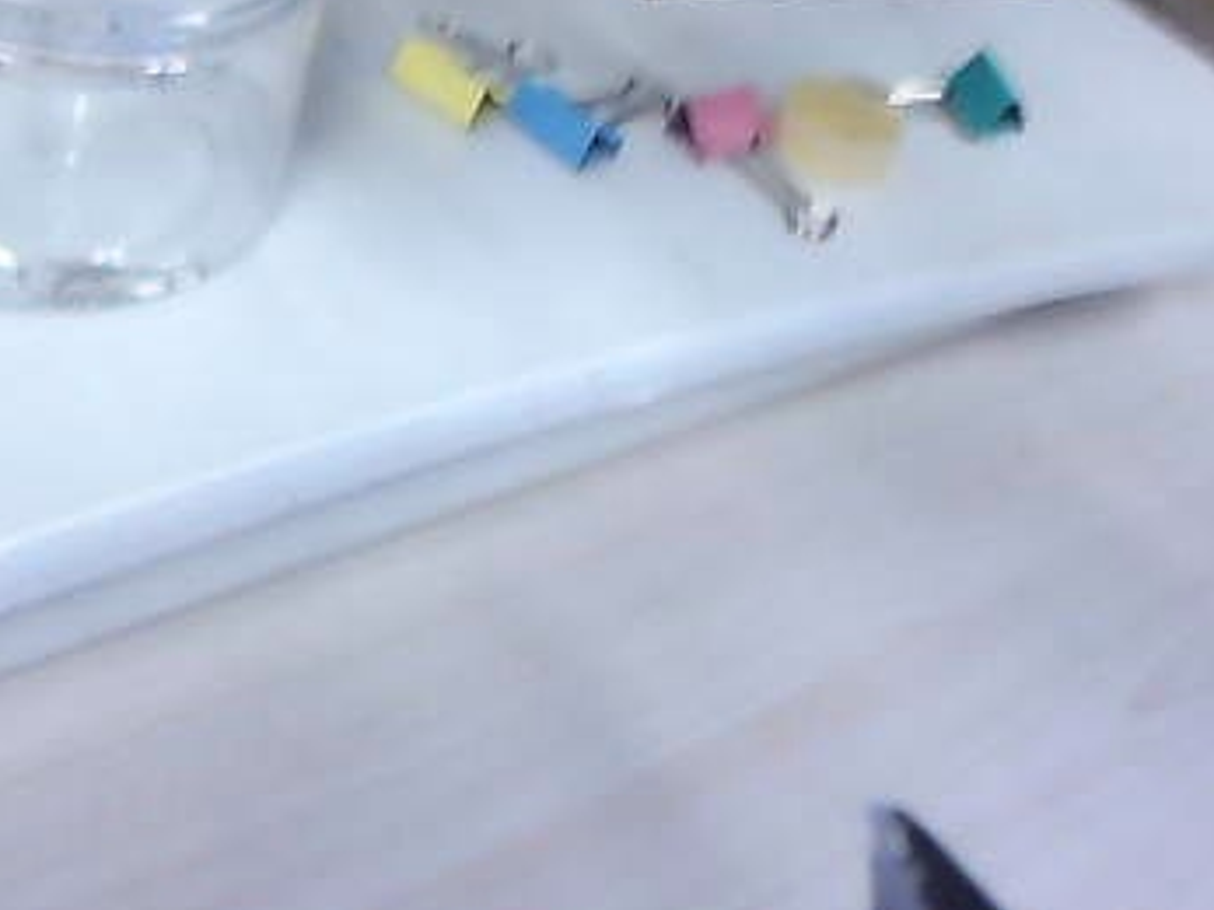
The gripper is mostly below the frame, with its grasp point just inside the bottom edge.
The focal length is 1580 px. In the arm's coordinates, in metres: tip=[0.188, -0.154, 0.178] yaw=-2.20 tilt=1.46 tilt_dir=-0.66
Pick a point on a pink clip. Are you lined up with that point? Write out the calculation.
Pink clip: at (722, 120)
Spot straight below the gripper: below the picture
Gap right in the picture ≈ 0.084 m
Gap up in the picture ≈ 0.286 m
Picture right, in the arm's axes = (cos(yaw), sin(yaw)) = (cos(-2.20), sin(-2.20)) = (-0.589, -0.808)
Picture up, in the arm's axes = (-sin(yaw), cos(yaw)) = (0.808, -0.589)
Move = gap right × picture right + gap up × picture up = 0.084 × (-0.589, -0.808) + 0.286 × (0.808, -0.589) = (0.182, -0.236) m
New position = tip + move = (0.188, -0.154) + (0.182, -0.236) = (0.370, -0.390) m
Length of the move = √(0.182² + (-0.236)²) = 0.298 m
Lined up (within 0.02 m)? 0.298 ≥ 0.02, so no
